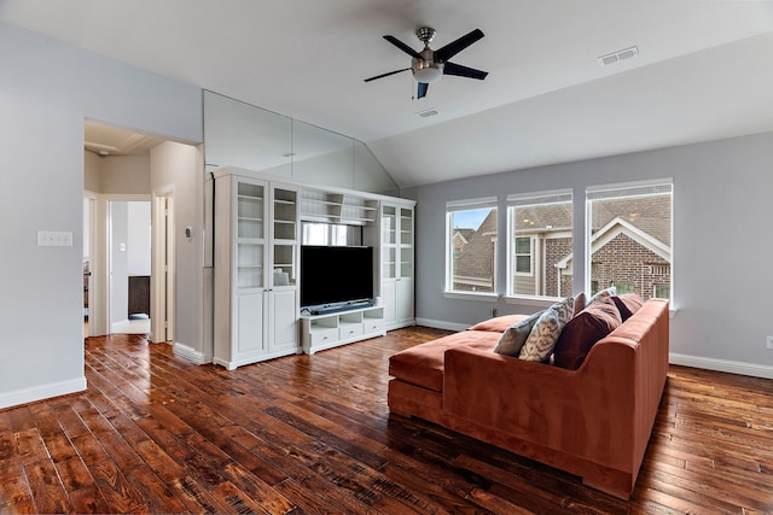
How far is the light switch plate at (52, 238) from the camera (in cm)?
318.2
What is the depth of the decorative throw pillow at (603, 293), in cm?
335.7
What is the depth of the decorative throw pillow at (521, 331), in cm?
240.0
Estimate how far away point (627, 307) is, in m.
3.148
